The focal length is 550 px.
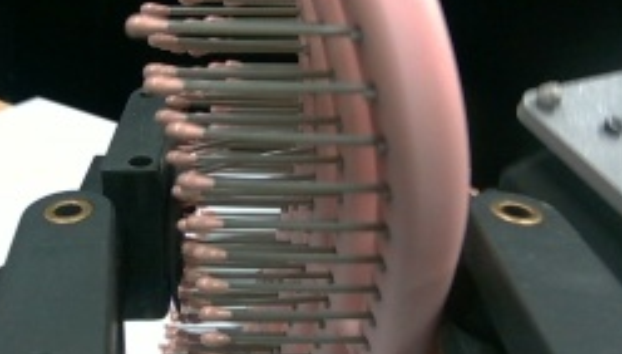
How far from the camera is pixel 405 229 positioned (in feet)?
0.242

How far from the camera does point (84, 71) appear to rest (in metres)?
1.313

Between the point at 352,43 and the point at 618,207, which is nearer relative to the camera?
the point at 352,43

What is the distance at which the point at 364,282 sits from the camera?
8.2cm

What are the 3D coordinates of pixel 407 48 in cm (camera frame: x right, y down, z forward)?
(1.1, -1.6, 6.8)

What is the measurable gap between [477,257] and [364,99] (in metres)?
0.026

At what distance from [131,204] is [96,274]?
2.2 cm

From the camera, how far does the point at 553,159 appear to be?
0.152 metres

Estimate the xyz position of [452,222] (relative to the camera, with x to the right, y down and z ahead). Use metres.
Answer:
(0.018, 0.006, 0.074)

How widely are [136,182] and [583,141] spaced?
113 mm

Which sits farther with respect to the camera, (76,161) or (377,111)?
(76,161)

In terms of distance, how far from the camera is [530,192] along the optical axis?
0.518ft

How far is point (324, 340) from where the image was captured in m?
0.088

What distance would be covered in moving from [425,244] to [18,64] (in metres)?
1.549

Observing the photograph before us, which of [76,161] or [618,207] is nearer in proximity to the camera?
[618,207]

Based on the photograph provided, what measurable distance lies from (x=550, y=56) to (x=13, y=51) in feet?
4.101

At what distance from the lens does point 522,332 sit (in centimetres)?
6.6

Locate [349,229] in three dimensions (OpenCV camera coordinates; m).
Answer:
(0.005, 0.007, 0.079)

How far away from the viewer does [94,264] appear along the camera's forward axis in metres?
0.064

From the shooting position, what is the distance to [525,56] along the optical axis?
105.5 cm

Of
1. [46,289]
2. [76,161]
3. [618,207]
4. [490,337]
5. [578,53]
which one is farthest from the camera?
[578,53]

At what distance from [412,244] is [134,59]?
1.295m

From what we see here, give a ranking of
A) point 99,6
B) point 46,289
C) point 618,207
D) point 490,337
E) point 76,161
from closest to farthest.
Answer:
1. point 46,289
2. point 490,337
3. point 618,207
4. point 76,161
5. point 99,6
